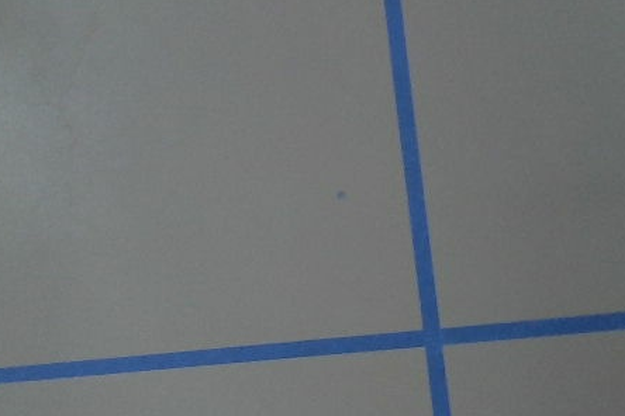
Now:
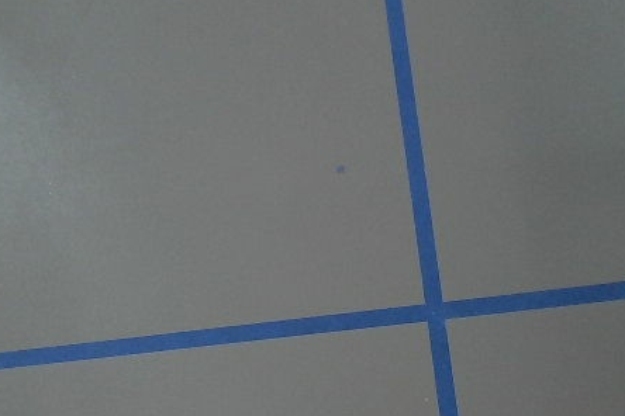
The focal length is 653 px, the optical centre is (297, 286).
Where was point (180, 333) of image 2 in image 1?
[186, 353]
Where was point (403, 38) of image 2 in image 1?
[406, 61]
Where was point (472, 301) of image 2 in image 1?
[469, 327]
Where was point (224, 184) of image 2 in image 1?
[228, 208]
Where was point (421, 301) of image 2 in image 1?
[419, 327]
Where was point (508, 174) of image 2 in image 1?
[508, 202]
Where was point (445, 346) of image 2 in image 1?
[441, 371]
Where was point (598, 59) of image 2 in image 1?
[604, 85]
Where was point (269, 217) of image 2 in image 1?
[272, 241]
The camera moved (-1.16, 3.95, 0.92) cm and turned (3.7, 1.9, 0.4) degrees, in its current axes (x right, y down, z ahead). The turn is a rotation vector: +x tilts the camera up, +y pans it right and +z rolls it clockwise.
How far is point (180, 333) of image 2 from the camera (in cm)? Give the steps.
Same point in image 1: (186, 353)
Lens distortion: small
Corrected for the turn = (186, 353) rotated by (-3.7, -1.9, -0.4) degrees = (163, 397)
Parallax in y = 397 − 333 = 64 px
Pixels from centre = 397 − 286 = 111 px
Depth = (focal length × move down − pixels from centre × move ahead) / parallax = (653 × 3.95 − 111 × 0.92) / 64 = (2579.35 − 102.12) / 64 = 2477.23 / 64 = 38.7 cm
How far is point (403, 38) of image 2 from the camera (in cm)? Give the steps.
Same point in image 1: (406, 61)
Lens distortion: small
Corrected for the turn = (406, 61) rotated by (-3.7, -1.9, -0.4) degrees = (381, 108)
Parallax in y = 108 − 38 = 70 px
Pixels from centre = 108 − 286 = -178 px
Depth = (focal length × move down − pixels from centre × move ahead) / parallax = (653 × 3.95 − (-178) × 0.92) / 70 = (2579.35 − (-163.76)) / 70 = 2743.11 / 70 = 39.2 cm
